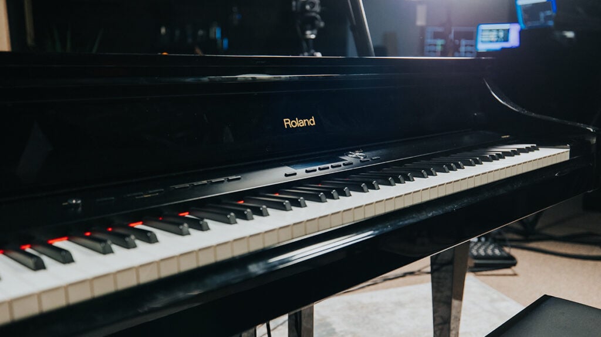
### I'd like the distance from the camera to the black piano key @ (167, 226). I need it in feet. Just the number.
3.9

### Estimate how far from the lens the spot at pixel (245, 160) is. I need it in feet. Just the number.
4.6

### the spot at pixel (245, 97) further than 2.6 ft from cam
Yep.

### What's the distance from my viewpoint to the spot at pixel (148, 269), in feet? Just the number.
3.6

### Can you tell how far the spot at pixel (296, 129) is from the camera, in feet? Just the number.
4.8

